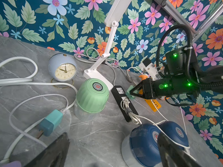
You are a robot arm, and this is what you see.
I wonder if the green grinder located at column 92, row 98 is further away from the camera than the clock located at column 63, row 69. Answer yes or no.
no
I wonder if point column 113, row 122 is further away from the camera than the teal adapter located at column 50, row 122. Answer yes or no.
yes
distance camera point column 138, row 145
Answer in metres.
0.222
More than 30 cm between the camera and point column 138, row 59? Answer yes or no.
yes
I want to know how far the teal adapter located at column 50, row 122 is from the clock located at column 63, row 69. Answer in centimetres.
15.7
